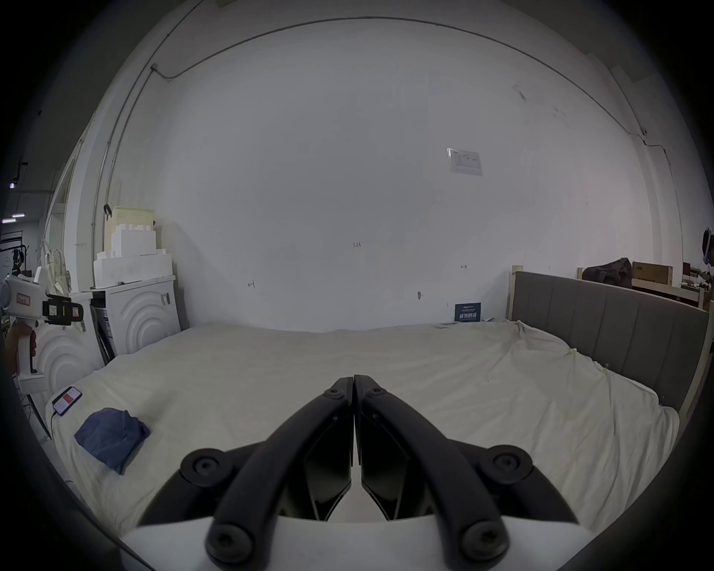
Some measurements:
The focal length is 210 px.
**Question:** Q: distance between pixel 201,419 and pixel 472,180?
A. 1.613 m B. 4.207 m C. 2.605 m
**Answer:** A. 1.613 m

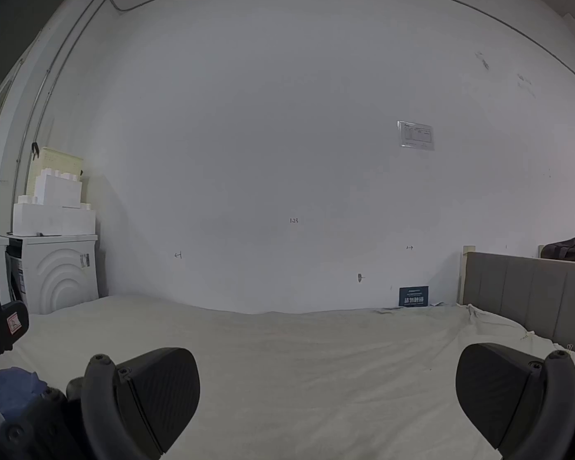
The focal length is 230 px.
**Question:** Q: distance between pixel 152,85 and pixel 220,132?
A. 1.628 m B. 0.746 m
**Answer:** B. 0.746 m

